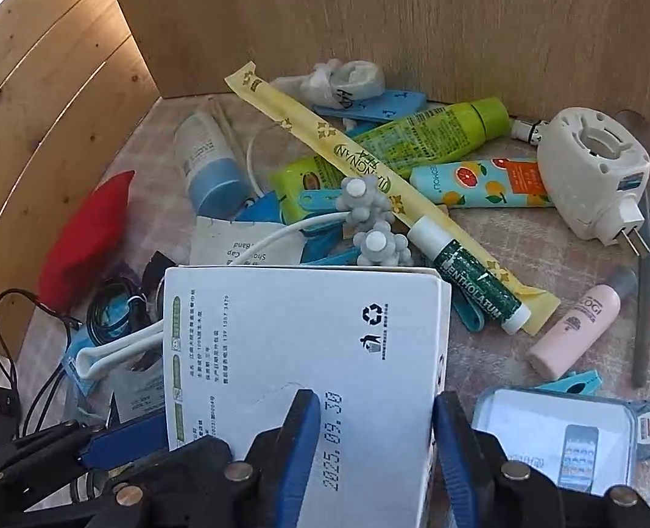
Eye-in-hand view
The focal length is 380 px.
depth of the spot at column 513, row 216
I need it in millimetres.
192 millimetres
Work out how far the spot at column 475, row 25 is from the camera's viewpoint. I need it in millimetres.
182 millimetres
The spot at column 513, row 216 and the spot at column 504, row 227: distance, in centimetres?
0.9 centimetres
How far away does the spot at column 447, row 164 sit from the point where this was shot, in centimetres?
20.1 centimetres
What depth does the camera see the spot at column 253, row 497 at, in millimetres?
69 millimetres
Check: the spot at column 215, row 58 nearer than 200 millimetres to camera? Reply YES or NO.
NO
